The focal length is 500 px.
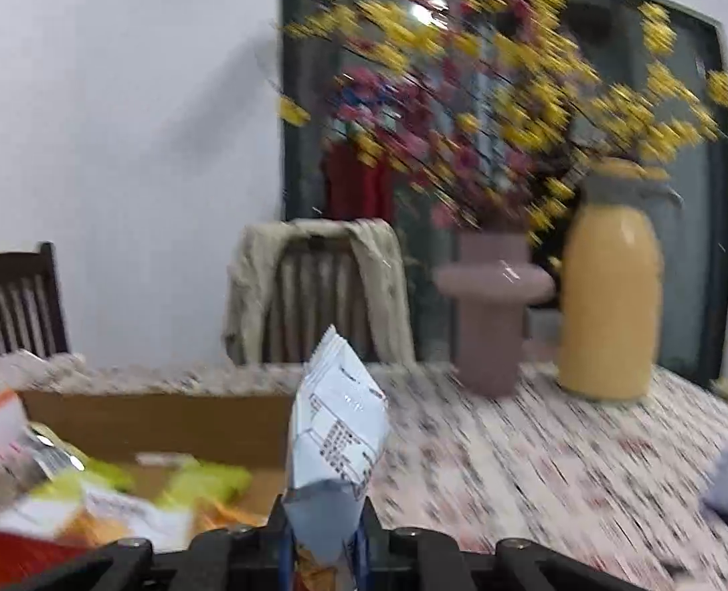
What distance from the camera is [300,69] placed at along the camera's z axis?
6.618 ft

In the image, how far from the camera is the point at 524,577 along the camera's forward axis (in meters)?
0.07

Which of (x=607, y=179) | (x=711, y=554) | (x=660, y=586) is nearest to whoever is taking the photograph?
(x=660, y=586)

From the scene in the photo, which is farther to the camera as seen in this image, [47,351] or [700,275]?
[700,275]

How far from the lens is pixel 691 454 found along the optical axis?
16.50 inches

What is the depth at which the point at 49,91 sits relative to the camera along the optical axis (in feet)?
3.89

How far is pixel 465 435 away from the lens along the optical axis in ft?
1.57

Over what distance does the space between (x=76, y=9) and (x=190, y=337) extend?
1371mm

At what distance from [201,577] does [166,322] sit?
1.98m

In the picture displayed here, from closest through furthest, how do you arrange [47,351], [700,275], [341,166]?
[47,351] → [341,166] → [700,275]

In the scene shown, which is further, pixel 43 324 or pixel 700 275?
pixel 700 275

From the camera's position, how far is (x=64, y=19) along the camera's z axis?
120.8cm

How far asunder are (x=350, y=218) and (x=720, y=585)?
1.43 m

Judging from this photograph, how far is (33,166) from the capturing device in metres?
1.13

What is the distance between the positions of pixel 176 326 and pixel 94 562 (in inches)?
77.41

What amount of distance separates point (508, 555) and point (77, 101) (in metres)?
1.74

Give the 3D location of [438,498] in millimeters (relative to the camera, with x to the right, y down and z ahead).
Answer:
(59, 153, 355)

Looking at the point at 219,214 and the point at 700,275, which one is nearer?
the point at 219,214

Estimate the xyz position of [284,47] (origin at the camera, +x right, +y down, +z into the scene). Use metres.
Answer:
(-0.320, -1.111, 1.980)

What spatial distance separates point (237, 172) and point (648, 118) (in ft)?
5.61

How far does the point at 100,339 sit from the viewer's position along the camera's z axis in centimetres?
150.1

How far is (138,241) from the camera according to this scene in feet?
5.98

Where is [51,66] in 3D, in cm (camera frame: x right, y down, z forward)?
(-90.2, -74.9, 117.5)
